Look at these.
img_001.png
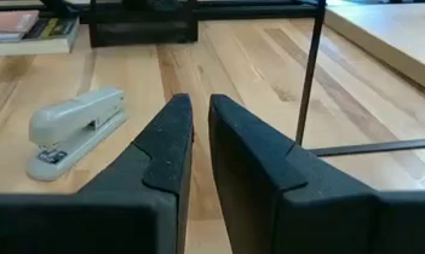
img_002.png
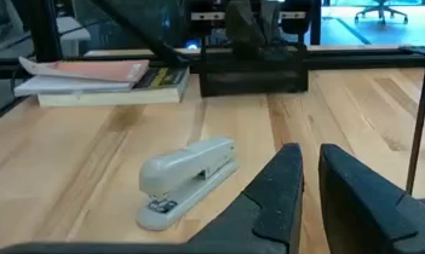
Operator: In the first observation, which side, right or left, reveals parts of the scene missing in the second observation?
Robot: right
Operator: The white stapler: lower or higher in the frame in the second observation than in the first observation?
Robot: lower
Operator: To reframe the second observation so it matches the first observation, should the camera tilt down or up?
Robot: down
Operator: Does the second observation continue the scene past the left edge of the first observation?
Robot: yes
